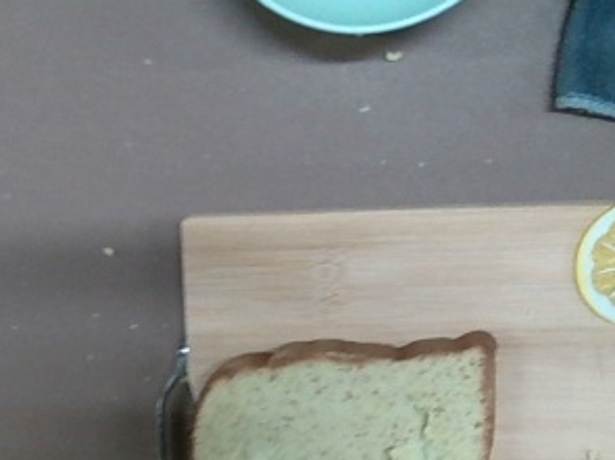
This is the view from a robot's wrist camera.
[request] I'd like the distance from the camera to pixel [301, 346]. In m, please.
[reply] Roughly 0.379 m from the viewpoint.
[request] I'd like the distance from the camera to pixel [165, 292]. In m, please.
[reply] Roughly 0.397 m from the viewpoint.
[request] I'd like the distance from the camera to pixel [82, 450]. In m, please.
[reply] Roughly 0.407 m from the viewpoint.
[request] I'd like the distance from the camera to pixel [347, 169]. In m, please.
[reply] Roughly 0.390 m from the viewpoint.
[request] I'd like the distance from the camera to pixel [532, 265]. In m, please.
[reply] Roughly 0.381 m from the viewpoint.
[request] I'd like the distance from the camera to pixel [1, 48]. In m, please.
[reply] Roughly 0.383 m from the viewpoint.
